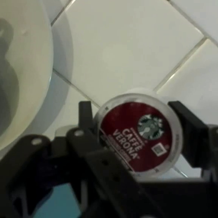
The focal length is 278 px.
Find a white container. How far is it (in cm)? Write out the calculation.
Position in the image: (139, 134)
Endpoints: (113, 98), (173, 166)
Apparent span = √((173 − 113)² + (166 − 98)²) = 91 px
Real span ≈ 5.0 cm
Distance = focal length × real span / apparent span = 278 × 5.0 / 91 = 15.3 cm
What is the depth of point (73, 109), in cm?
26.7
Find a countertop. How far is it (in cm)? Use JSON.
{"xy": [124, 32], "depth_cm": 24.4}
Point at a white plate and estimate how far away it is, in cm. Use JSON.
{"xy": [32, 40], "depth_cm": 23.7}
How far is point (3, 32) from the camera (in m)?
0.245
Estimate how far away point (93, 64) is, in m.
0.254
